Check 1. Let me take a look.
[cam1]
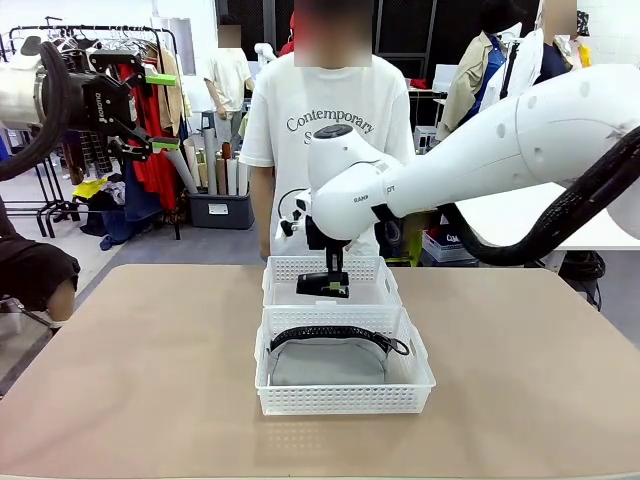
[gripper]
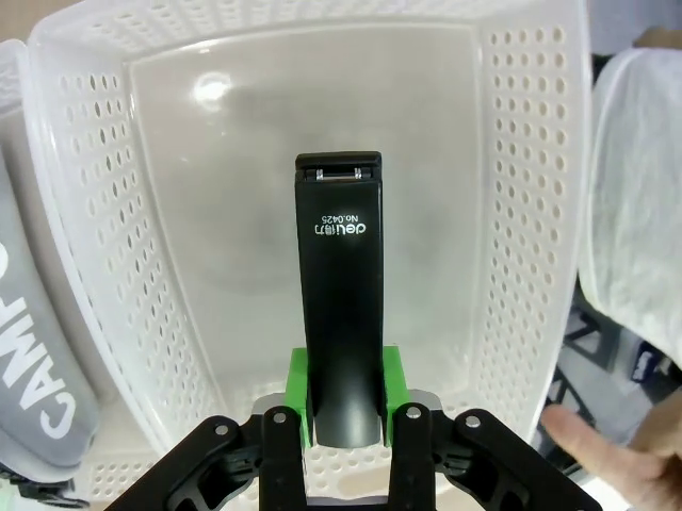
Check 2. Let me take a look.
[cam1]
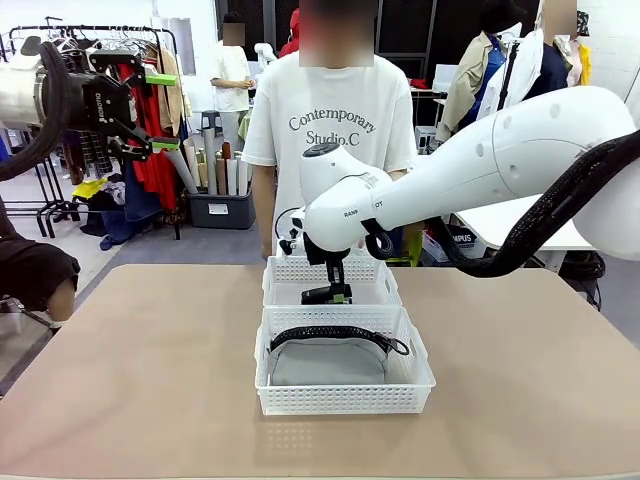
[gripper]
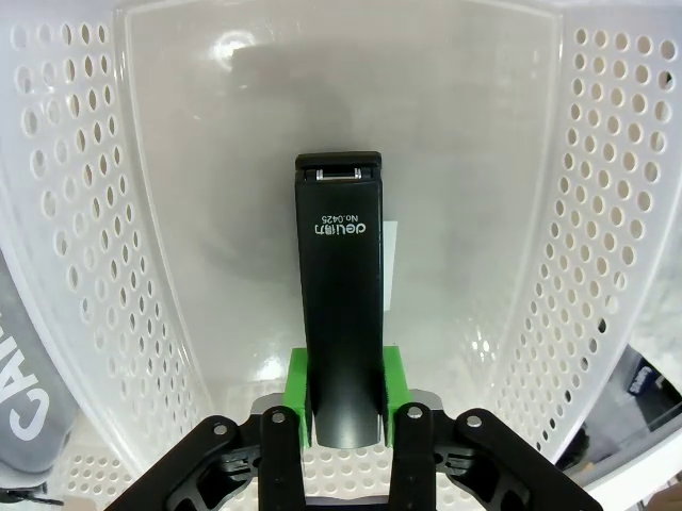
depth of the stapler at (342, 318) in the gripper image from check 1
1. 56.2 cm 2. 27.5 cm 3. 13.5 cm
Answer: 3
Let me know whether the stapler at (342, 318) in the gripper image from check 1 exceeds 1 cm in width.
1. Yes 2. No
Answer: 1
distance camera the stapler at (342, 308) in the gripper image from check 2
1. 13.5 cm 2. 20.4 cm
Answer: 1
